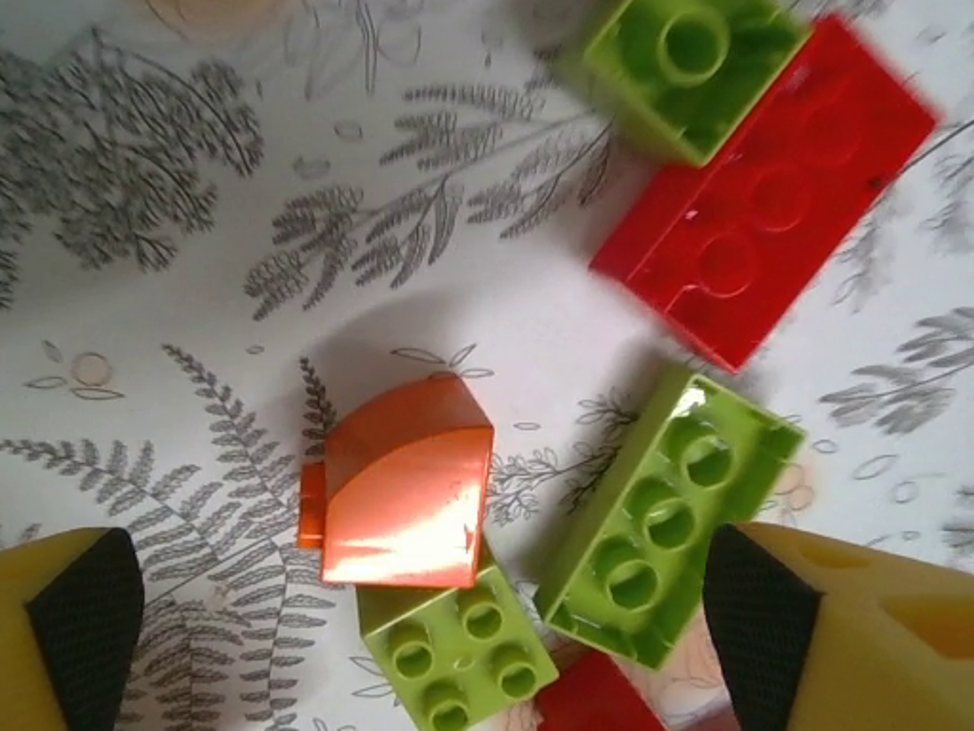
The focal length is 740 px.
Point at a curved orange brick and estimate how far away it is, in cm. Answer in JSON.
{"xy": [402, 486], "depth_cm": 13.1}
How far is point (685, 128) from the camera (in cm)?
13.8
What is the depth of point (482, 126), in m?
0.154
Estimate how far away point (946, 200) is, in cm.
16.9
